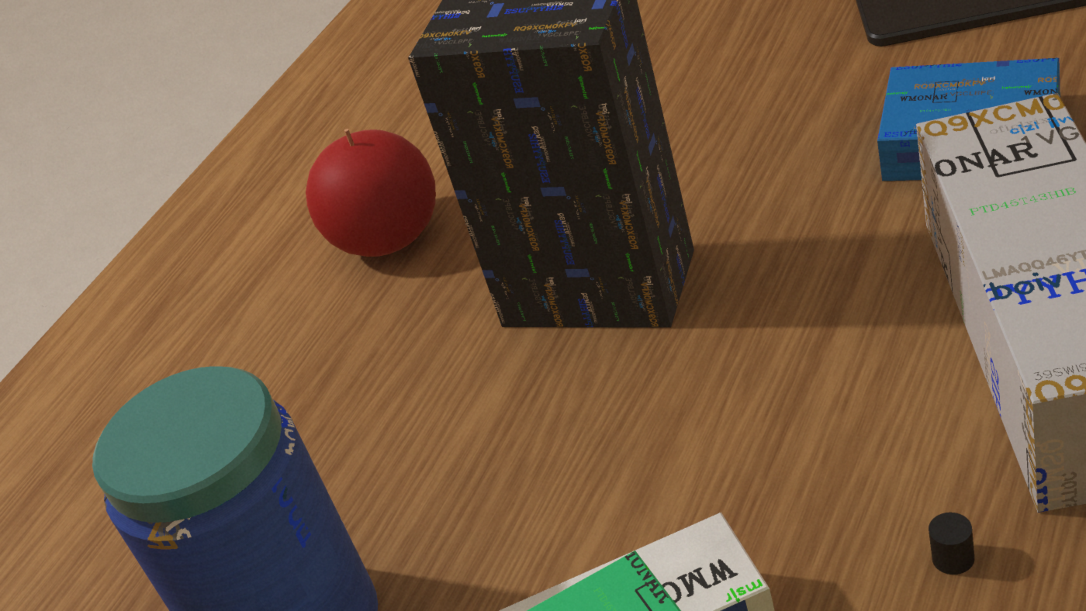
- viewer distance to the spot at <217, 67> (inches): 116.0
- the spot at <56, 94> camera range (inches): 119.3
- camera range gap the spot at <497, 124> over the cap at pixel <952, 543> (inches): 4.2
